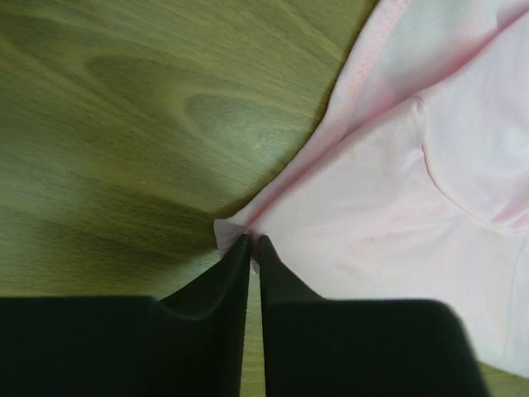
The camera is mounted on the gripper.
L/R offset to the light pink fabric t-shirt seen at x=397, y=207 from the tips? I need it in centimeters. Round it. Best guess: 8 centimeters to the right.
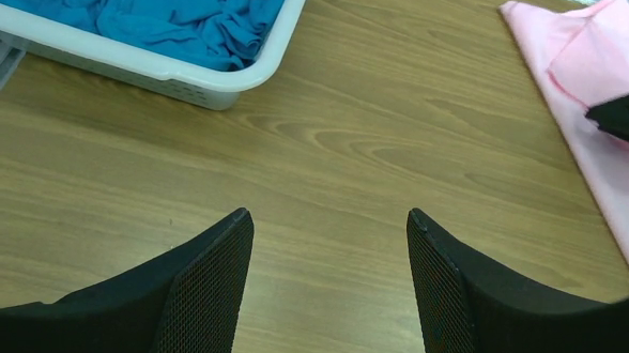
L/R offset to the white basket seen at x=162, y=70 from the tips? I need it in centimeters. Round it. Best guess: 11 centimeters to the left.
